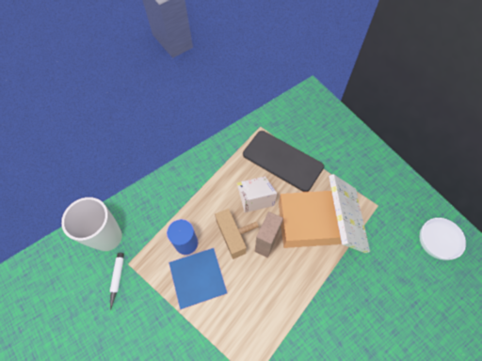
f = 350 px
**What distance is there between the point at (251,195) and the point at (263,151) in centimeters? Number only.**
11.8

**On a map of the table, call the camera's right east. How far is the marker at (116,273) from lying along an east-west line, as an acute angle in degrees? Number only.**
88

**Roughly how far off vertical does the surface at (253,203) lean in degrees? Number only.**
1

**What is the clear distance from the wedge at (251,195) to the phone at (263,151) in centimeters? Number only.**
1.1

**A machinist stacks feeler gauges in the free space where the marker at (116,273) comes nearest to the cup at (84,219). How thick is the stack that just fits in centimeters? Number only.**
1.3

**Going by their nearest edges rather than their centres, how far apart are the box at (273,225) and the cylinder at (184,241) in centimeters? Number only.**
9.9

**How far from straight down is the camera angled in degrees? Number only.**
26

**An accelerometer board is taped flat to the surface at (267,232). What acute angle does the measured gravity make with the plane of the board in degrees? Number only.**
90

